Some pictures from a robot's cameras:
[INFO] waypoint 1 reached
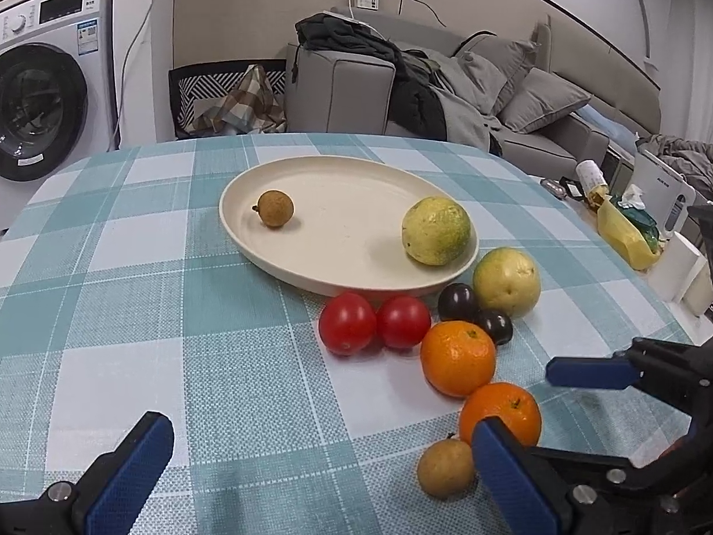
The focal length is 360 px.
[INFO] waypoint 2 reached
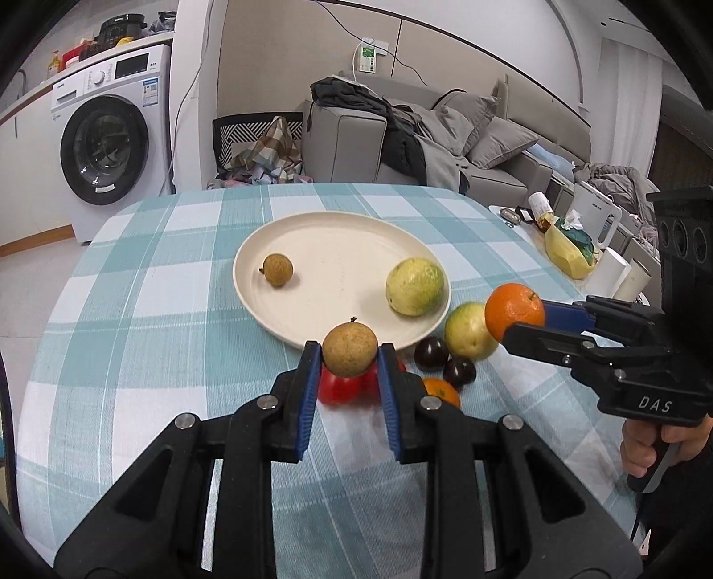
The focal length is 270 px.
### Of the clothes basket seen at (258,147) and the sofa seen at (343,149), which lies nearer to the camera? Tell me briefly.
The sofa is nearer.

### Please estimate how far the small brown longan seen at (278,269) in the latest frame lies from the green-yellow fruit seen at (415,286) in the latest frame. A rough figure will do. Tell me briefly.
Around 11 cm, point to point.

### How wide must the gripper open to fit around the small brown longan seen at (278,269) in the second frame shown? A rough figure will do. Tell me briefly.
Something like 3 cm.

